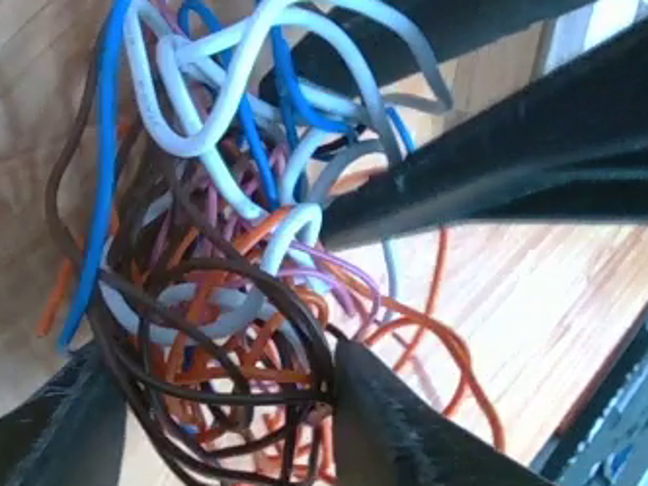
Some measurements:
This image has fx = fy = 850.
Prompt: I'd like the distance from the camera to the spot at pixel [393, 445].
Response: 9.7 cm

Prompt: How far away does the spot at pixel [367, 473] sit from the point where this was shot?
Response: 8.9 cm

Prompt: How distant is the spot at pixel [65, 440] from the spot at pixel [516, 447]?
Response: 31.0 cm

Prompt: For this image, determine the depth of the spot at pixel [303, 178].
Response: 14.8 cm

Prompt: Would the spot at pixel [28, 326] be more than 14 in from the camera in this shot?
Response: nope

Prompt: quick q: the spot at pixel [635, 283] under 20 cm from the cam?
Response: nope

